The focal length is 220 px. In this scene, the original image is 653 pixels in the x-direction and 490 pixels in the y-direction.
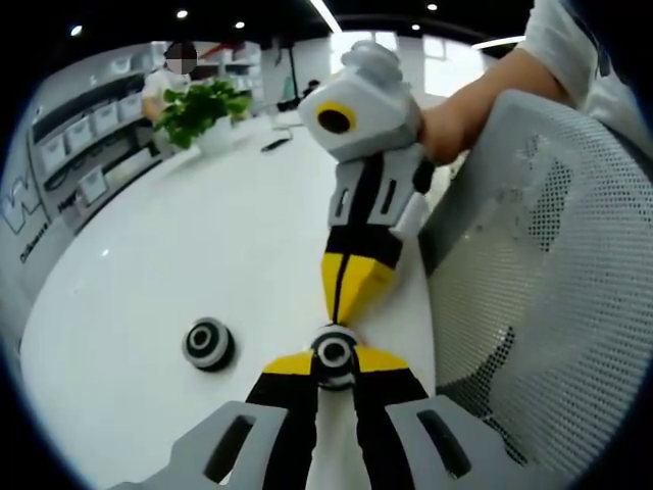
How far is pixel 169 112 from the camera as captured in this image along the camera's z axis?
1.505 feet

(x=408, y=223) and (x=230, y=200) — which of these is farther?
(x=230, y=200)

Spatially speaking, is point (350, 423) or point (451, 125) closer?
point (350, 423)

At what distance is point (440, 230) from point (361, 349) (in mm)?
171

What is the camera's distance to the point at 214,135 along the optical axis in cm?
58.9

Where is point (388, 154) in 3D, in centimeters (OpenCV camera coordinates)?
(4.2, -7.1, 14.5)

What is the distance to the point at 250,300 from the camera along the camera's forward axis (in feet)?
0.593

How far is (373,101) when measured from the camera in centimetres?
11.0

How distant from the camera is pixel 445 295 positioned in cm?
19.0

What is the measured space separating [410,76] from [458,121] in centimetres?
462.1

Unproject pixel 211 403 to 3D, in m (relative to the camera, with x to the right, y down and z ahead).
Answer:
(-0.086, 0.111, 0.110)

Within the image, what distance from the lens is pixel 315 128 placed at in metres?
0.140

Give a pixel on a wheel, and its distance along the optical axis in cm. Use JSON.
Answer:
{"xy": [209, 344], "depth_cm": 12.9}

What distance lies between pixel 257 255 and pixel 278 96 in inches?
182.16

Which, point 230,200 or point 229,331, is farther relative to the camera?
point 230,200

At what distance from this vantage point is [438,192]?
30.8 cm

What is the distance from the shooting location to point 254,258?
22.0cm

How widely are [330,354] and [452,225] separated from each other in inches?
6.84
